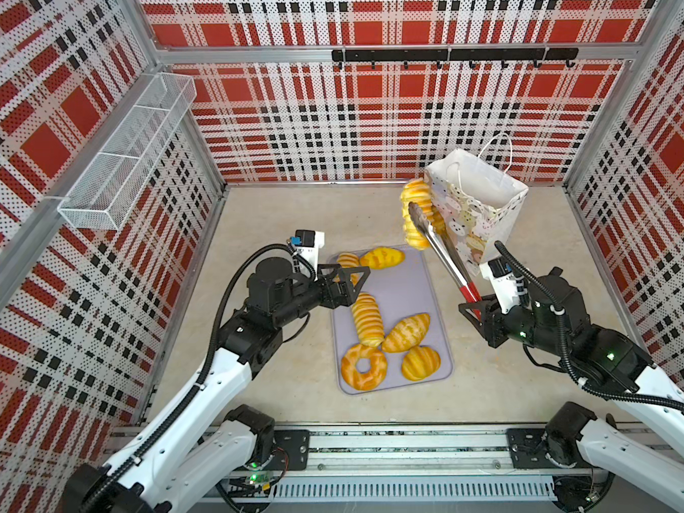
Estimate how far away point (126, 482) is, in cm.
39.8
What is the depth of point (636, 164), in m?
0.960
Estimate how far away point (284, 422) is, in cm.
79.1
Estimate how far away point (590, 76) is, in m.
0.974
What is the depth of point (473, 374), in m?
0.847
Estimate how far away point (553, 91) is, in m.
1.019
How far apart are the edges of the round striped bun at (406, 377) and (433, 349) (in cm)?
8.6
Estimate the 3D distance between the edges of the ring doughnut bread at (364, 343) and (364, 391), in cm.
10.0
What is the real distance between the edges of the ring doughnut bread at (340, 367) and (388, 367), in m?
0.108
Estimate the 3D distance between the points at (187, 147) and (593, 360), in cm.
111.9
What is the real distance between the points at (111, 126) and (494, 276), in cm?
80.5
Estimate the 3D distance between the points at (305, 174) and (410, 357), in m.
0.719
